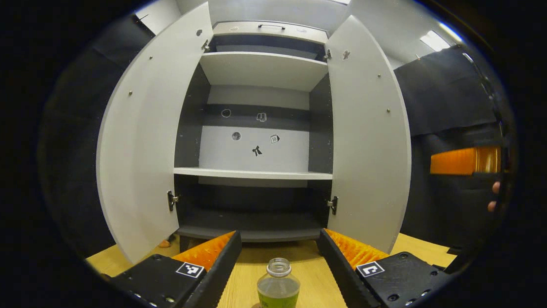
* **farther item, the spot at 195,250 vs the spot at 289,228:** the spot at 289,228
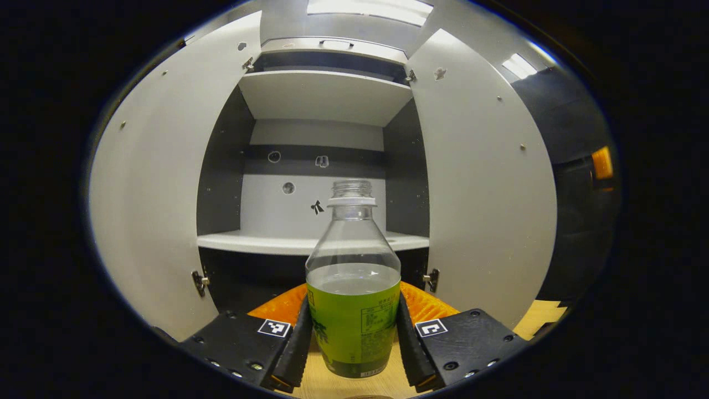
* **farther item, the spot at 347,165 vs the spot at 437,236:** the spot at 347,165
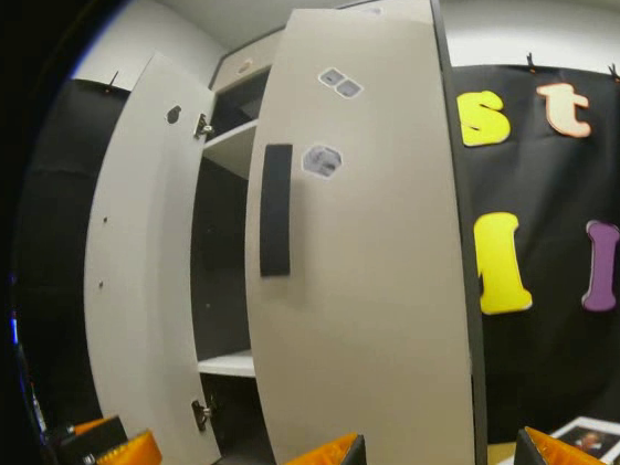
* **farther item, the spot at 238,283 vs the spot at 377,241:** the spot at 238,283
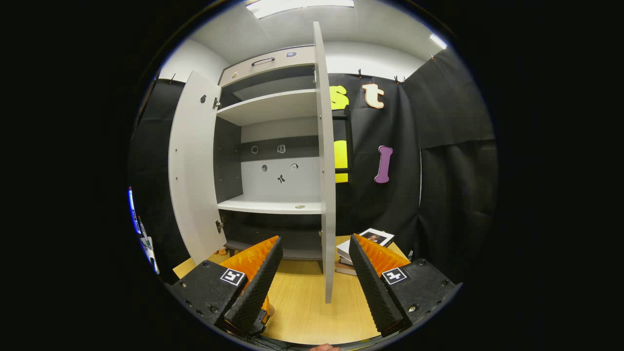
* **farther item, the spot at 229,231 vs the spot at 413,249:** the spot at 413,249
